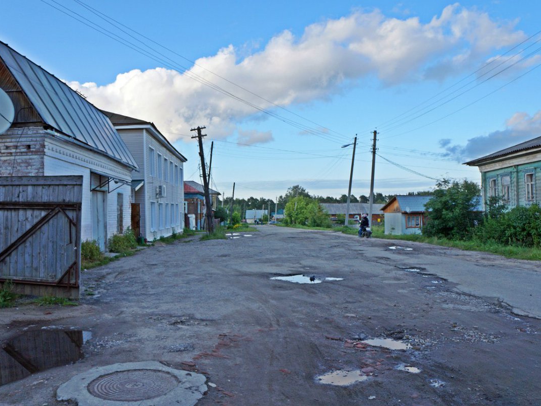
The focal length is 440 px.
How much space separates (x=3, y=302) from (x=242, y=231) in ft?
127

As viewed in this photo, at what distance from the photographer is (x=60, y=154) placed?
13.1 m

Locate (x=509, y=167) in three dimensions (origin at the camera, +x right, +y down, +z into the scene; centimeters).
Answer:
(1426, -210, 2662)

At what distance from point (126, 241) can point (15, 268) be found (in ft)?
37.9

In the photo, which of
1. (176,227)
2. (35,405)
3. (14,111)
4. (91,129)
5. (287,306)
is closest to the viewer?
(35,405)

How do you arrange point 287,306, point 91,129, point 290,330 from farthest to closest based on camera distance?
point 91,129
point 287,306
point 290,330

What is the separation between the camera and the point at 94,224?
53.6 ft

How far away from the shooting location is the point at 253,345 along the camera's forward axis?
5396 millimetres

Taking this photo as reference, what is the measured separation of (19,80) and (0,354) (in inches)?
369

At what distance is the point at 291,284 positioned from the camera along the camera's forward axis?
10.1 meters

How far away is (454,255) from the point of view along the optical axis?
1775cm

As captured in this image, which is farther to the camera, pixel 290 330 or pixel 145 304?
pixel 145 304

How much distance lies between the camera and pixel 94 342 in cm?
541

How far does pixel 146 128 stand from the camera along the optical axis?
82.4 ft

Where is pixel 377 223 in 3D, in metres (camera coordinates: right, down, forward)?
(18.23, 3.42, 75.75)

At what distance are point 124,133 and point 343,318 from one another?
2149 cm

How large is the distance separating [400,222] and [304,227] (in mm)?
21511

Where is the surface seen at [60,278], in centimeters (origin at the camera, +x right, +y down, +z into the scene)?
(-372, 134, 778)

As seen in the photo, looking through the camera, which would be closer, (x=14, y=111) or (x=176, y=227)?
(x=14, y=111)

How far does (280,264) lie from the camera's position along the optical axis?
1394 cm

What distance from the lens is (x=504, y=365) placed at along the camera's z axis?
4.75m

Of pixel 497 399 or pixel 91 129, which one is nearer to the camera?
pixel 497 399

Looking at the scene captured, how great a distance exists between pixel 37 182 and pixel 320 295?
19.0ft
